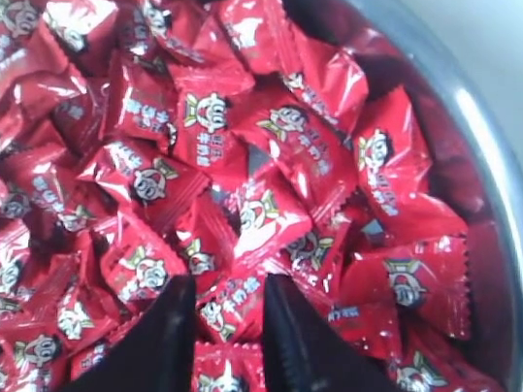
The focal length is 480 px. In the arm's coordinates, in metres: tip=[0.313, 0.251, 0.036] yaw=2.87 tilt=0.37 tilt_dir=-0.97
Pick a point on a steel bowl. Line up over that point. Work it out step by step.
Steel bowl: pixel (341, 6)
Spot straight below the gripper: (253, 276)
Offset right in the picture ~ 0.022 m
Offset up in the picture ~ 0.077 m
Picture right, in the arm's axes = (cos(yaw), sin(yaw)) = (cos(2.87), sin(2.87)) = (-0.963, 0.268)
Picture up, in the arm's axes = (-sin(yaw), cos(yaw)) = (-0.268, -0.963)
Move = offset right * picture right + offset up * picture up = 0.022 * (-0.963, 0.268) + 0.077 * (-0.268, -0.963) = (-0.042, -0.068) m
Goal = tip + move = (0.313, 0.251) + (-0.042, -0.068) = (0.271, 0.183) m
Length of the move = sqrt((-0.042)**2 + (-0.068)**2) = 0.080 m
Already lined up (within 0.02 m)? 0.080 >= 0.02, so no
